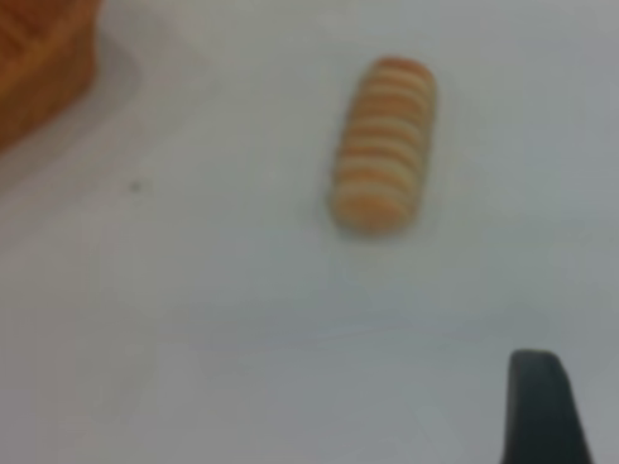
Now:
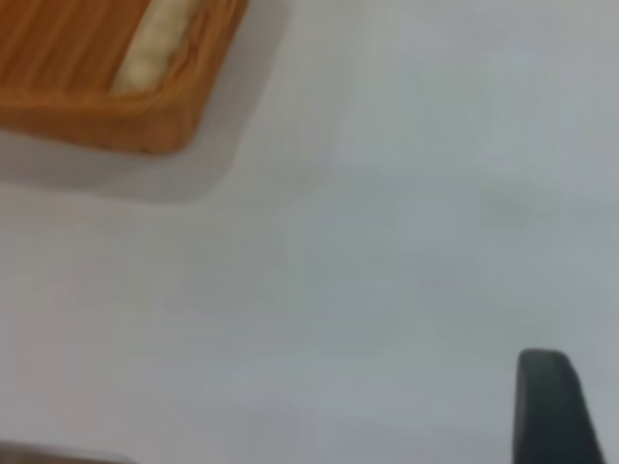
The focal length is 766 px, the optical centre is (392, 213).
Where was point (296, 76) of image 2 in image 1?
[297, 164]
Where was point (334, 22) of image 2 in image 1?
[333, 108]
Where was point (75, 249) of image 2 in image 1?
[86, 349]
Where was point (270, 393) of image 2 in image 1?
out of view
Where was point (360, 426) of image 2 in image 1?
out of view
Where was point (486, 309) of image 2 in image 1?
[491, 395]
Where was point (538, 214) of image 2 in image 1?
[539, 296]
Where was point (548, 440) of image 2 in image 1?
on the gripper
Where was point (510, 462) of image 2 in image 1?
on the gripper
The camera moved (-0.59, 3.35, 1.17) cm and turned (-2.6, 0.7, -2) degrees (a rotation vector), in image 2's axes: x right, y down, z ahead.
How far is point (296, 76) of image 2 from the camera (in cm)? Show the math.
In image 1: (297, 164)
Lens distortion: small
Without the rotation = (297, 164) rotated by (2.6, -0.7, 2) degrees = (289, 125)
Shift in y = 125 - 76 = 49 px
Pixels from centre = 125 - 213 = -88 px
Depth = (focal length * move down - pixels from centre * move ahead) / shift = (766 * 3.35 - (-88) * 1.17) / 49 = (2566.1 - (-102.96)) / 49 = 2669.06 / 49 = 54.5 cm
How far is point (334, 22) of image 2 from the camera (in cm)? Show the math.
In image 1: (333, 108)
Lens distortion: small
Without the rotation = (333, 108) rotated by (2.6, -0.7, 2) degrees = (327, 70)
Shift in y = 70 - 22 = 48 px
Pixels from centre = 70 - 213 = -143 px
Depth = (focal length * move down - pixels from centre * move ahead) / shift = (766 * 3.35 - (-143) * 1.17) / 48 = (2566.1 - (-167.31)) / 48 = 2733.41 / 48 = 56.9 cm
